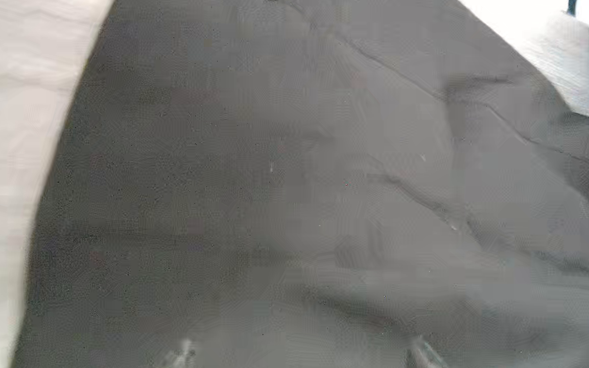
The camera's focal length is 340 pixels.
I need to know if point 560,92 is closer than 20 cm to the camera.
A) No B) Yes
A) No
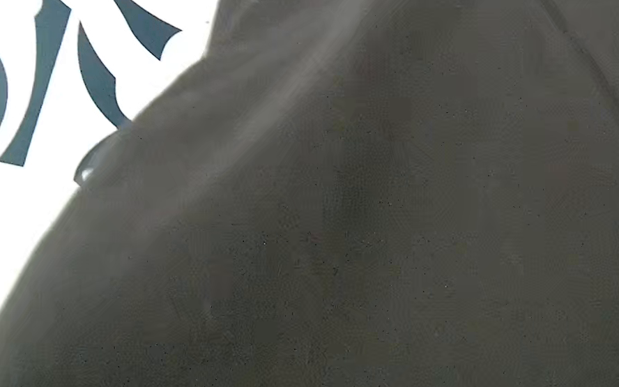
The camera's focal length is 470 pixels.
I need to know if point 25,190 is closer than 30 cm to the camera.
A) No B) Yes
A) No
